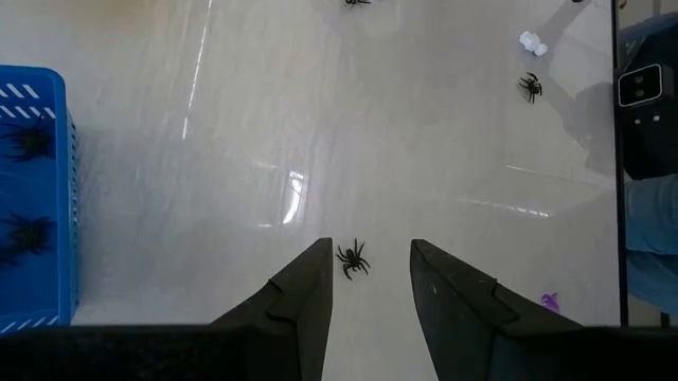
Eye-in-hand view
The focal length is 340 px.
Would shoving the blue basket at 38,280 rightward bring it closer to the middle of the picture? Yes
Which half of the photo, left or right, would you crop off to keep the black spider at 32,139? Right
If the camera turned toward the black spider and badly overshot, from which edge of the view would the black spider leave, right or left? Right
